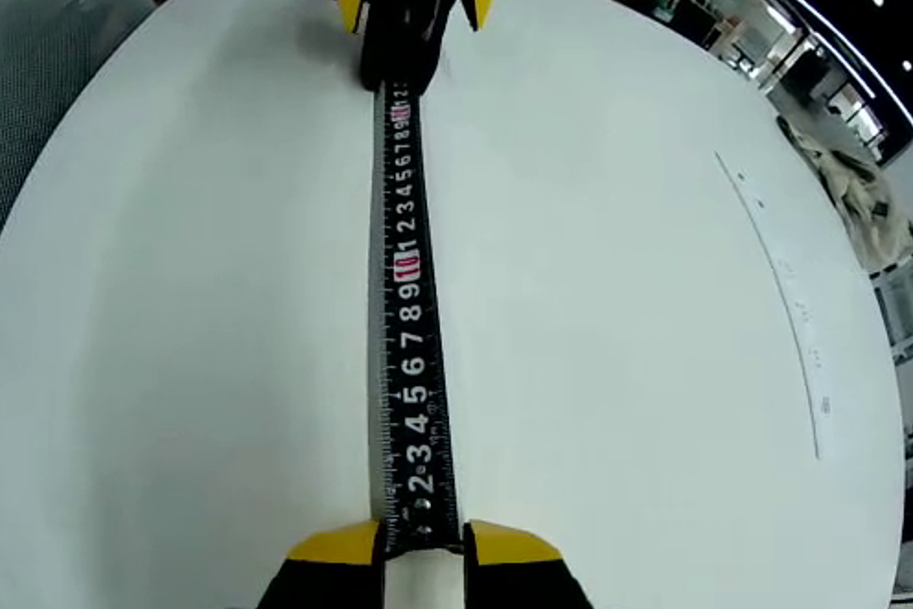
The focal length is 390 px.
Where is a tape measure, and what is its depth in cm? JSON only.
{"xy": [422, 519], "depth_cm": 11.5}
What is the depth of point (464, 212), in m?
0.177
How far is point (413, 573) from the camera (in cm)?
12.2
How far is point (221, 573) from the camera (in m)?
0.108
